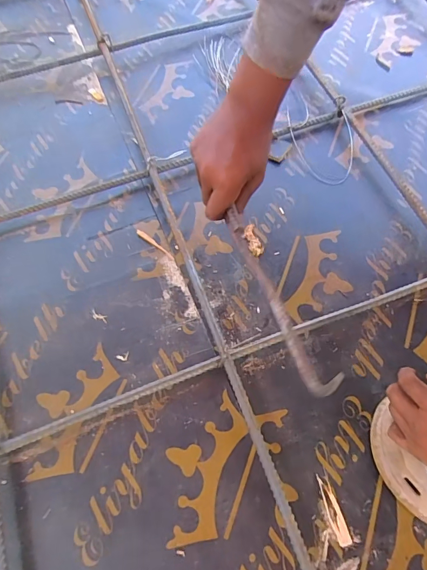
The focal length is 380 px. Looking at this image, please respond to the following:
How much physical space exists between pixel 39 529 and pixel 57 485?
4.5cm

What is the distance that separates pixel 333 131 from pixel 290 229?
216mm

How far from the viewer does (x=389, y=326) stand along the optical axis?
51.0 cm

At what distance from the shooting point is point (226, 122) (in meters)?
0.41

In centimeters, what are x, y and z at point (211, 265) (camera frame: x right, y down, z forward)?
(-0.3, -2.7, 55.7)

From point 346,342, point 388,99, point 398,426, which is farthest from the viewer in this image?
point 388,99

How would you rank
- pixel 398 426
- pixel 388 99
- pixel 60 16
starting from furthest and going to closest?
pixel 60 16
pixel 388 99
pixel 398 426

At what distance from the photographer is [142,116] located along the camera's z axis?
676mm

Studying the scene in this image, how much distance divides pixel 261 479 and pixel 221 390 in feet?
0.35

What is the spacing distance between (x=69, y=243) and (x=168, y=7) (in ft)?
1.88

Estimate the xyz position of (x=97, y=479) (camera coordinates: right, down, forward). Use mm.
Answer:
(-134, 224, 434)

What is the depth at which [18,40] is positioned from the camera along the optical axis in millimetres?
748

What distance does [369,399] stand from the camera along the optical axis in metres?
0.47

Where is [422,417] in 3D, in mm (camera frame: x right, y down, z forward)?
(206, 132, 377)

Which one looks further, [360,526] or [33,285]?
[33,285]

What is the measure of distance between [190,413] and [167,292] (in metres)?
0.17

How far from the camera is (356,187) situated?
0.61 metres

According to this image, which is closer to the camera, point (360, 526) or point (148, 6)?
point (360, 526)

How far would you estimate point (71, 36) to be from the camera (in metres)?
0.77

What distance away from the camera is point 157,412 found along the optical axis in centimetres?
46.5

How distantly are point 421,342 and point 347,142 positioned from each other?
1.144ft

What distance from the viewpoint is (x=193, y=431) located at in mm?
453
